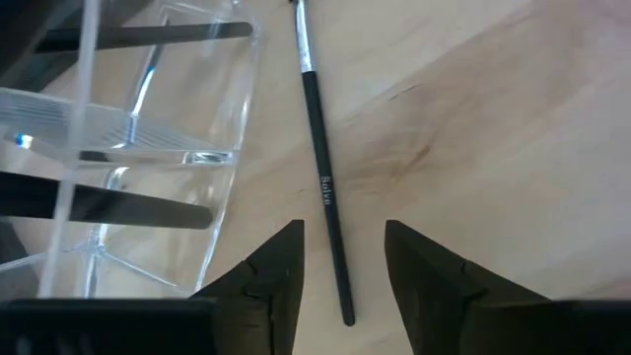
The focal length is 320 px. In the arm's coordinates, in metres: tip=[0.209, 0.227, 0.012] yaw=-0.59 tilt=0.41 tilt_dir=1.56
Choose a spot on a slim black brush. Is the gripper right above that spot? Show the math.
Slim black brush: pixel (320, 169)
Where the gripper would land: (354, 227)
Error right in the picture ≈ -0.013 m
Error up in the picture ≈ 0.023 m
Picture right, in the arm's axes = (cos(yaw), sin(yaw)) = (cos(-0.59), sin(-0.59)) = (0.831, -0.556)
Picture up, in the arm's axes = (-sin(yaw), cos(yaw)) = (0.556, 0.831)
Move = error right * picture right + error up * picture up = -0.013 * (0.831, -0.556) + 0.023 * (0.556, 0.831) = (0.002, 0.026) m
New position = tip + move = (0.209, 0.227) + (0.002, 0.026) = (0.211, 0.253) m
Length of the move = sqrt(0.002^2 + 0.026^2) = 0.026 m
Lined up (within 0.02 m)? 0.026 >= 0.02, so no
